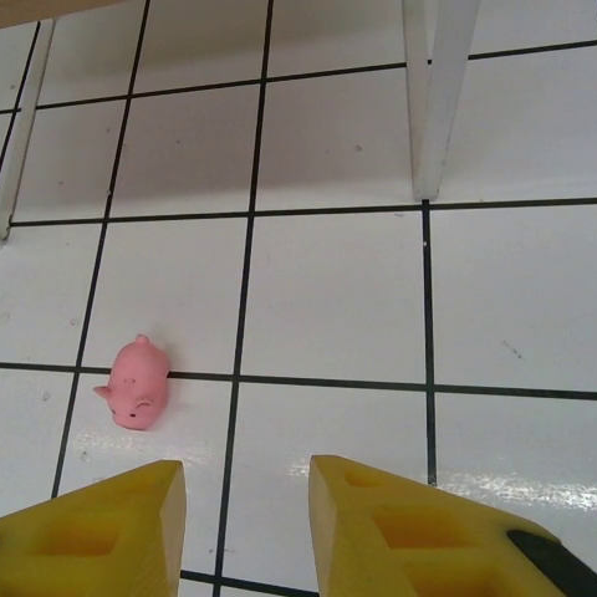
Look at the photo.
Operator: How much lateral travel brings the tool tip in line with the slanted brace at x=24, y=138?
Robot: 16.2 centimetres to the left.
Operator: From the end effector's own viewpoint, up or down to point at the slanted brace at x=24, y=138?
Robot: Up.
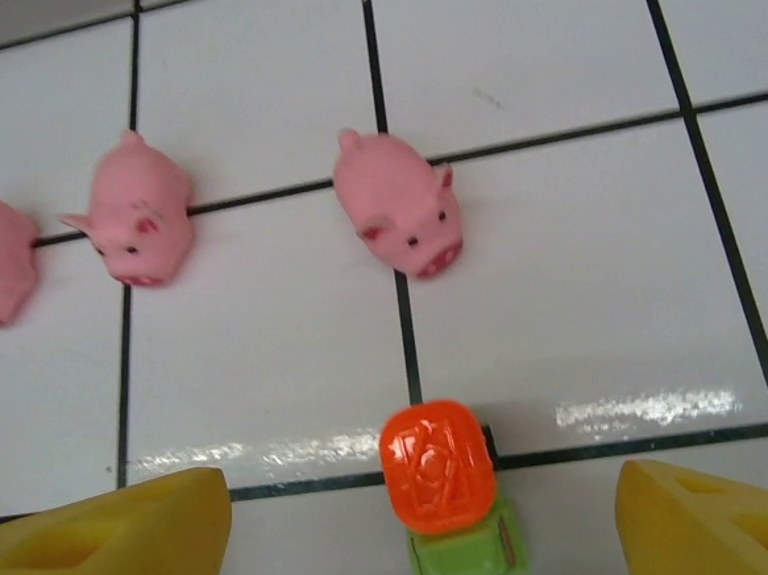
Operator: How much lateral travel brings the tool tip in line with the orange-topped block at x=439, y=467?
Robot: 0.5 centimetres to the right.
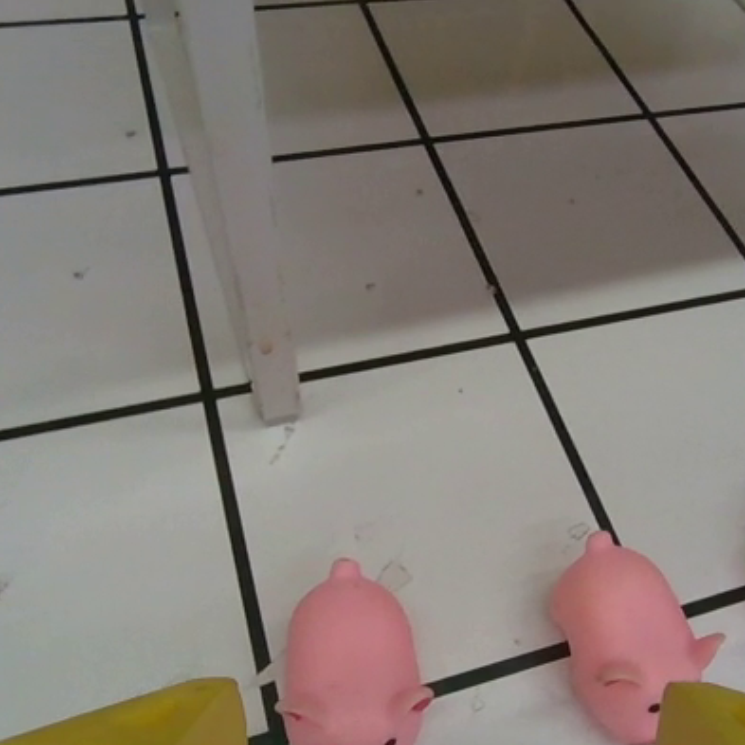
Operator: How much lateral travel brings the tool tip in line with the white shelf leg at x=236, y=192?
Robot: 4.2 centimetres to the left.
